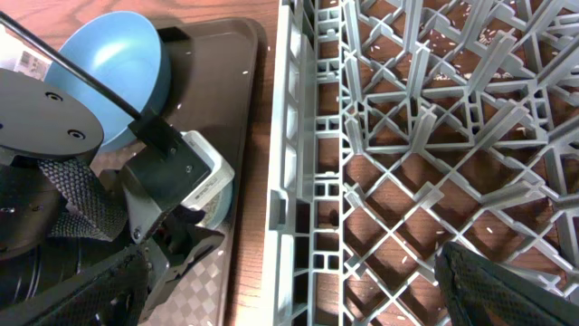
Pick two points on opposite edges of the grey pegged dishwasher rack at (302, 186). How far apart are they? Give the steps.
Actual size ~ 23.4 cm
Opposite edges: (270, 162), (561, 162)
Size in the image = 561 - 270 = 291 px
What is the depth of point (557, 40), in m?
0.256
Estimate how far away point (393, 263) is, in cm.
26.6
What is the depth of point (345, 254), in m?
0.273
